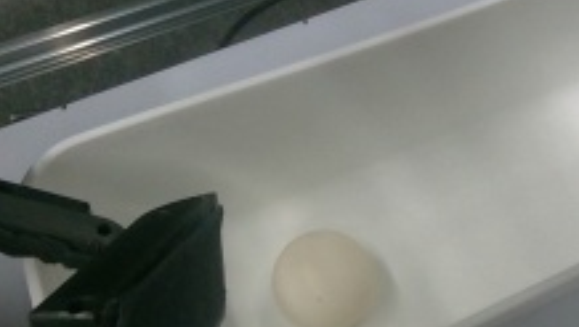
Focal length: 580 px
**Question:** Which one's nearer, the ball at (325, 280) or point (219, 35)?
[1] point (219, 35)
[2] the ball at (325, 280)
**Answer:** [2] the ball at (325, 280)

**Question:** Which one's nearer, point (99, 237) or the bin floor at (516, 147)?
[1] the bin floor at (516, 147)
[2] point (99, 237)
**Answer:** [2] point (99, 237)

**Question:** Which one's nearer, point (115, 203) or point (14, 211)?
[1] point (115, 203)
[2] point (14, 211)
**Answer:** [2] point (14, 211)

**Question:** Which one's nearer, point (62, 81) or point (274, 57)?
[1] point (62, 81)
[2] point (274, 57)
**Answer:** [2] point (274, 57)

